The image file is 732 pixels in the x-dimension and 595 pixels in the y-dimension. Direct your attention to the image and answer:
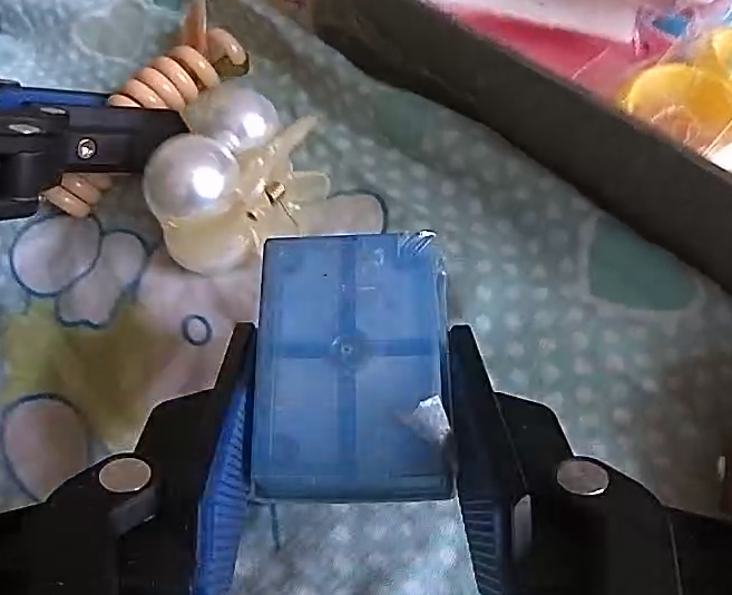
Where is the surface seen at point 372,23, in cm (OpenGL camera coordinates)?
(0.2, 7.3, -17.4)

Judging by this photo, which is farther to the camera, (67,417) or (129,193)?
(129,193)

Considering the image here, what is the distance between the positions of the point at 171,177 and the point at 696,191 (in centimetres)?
11.6

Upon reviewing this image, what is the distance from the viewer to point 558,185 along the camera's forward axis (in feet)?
0.512

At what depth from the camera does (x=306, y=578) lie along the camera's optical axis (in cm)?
12.9

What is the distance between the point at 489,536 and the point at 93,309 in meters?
0.126

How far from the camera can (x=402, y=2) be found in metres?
0.158

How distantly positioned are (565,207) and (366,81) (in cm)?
6.4

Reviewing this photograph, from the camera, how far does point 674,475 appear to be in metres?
0.132

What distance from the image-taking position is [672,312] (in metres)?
0.143

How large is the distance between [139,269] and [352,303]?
0.290 feet

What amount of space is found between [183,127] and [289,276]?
0.297ft

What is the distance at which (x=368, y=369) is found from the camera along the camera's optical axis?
10.2 centimetres

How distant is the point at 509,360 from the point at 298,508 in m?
0.055

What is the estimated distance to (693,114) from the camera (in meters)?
0.155

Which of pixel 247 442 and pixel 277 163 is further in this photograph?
pixel 277 163

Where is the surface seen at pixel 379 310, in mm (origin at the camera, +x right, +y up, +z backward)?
(2, -2, -107)

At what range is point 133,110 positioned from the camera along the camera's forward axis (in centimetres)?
17.2

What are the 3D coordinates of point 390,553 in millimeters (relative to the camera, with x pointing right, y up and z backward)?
(5, -51, -130)

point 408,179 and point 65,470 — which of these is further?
point 408,179

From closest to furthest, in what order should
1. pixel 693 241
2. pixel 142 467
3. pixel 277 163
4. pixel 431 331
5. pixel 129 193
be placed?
pixel 142 467, pixel 431 331, pixel 693 241, pixel 277 163, pixel 129 193

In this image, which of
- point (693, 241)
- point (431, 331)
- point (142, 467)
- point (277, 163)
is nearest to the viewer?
point (142, 467)

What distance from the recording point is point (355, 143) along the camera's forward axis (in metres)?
0.182
